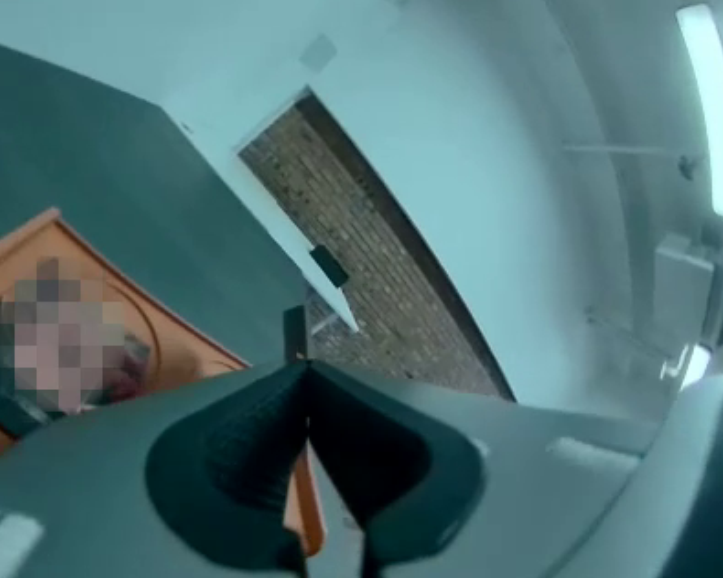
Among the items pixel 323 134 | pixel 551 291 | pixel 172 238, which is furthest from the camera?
pixel 551 291

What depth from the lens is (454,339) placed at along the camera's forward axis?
8.313ft

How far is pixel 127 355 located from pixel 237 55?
1050mm

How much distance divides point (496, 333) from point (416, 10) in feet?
8.425

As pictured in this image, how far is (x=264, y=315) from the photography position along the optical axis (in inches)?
18.66

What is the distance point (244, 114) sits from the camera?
1.187 metres

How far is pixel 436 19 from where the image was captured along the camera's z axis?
1.237 meters

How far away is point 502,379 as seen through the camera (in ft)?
9.776

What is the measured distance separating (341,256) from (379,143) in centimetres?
80.0

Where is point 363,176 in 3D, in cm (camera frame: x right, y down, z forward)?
(2.8, -72.5, 170.8)

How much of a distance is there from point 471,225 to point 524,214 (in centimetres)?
50.6

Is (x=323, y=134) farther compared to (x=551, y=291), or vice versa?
(x=551, y=291)

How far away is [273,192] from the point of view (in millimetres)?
1605

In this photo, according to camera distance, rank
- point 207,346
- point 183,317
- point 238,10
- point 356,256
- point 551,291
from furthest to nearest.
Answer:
point 551,291, point 356,256, point 238,10, point 183,317, point 207,346

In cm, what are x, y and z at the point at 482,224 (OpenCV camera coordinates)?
(88.3, -43.9, 194.4)

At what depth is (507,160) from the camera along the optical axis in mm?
1783

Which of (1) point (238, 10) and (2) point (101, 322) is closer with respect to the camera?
(2) point (101, 322)

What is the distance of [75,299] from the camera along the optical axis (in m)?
0.095

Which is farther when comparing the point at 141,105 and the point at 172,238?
the point at 141,105

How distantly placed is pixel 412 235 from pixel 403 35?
1321 mm

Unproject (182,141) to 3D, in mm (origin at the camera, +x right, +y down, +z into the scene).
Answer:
(-514, -417, 616)

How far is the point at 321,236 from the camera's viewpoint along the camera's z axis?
1.815m

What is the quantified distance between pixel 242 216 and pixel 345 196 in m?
1.109
